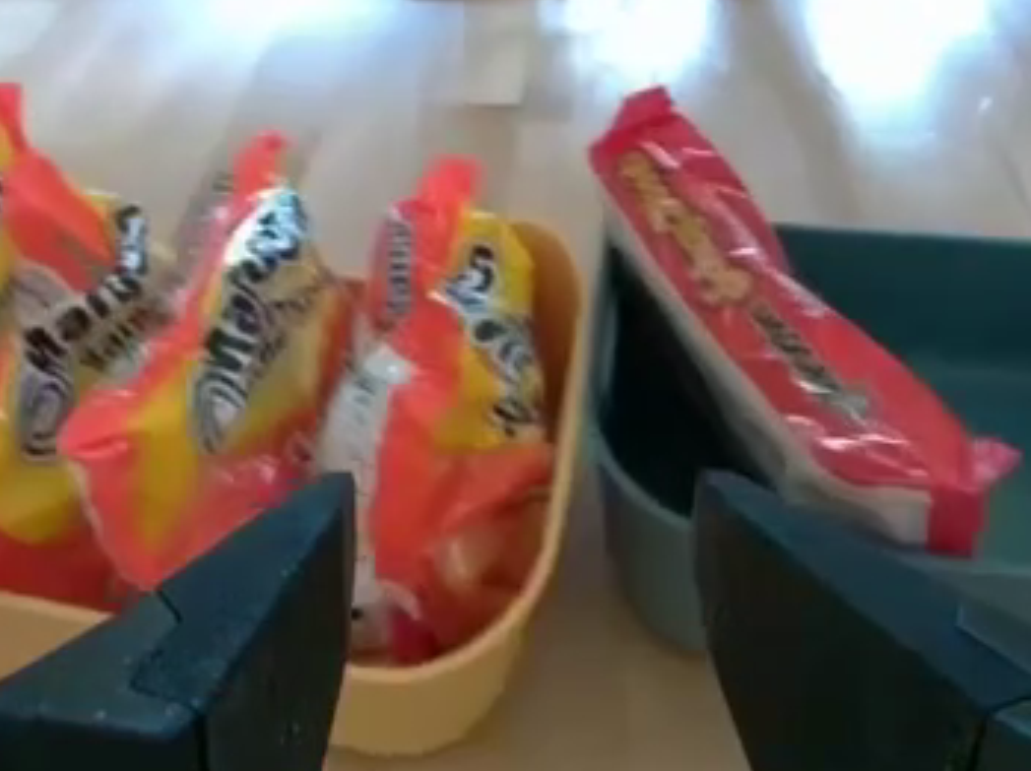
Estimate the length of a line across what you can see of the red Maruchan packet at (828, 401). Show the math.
True size: about 12.8 cm
Endpoints: (592, 156), (974, 551)
Size in pixels = sqrt((974 - 592)^2 + (551 - 156)^2) = 549 px
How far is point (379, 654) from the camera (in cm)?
20.3
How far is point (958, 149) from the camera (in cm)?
41.5
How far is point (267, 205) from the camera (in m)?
0.24
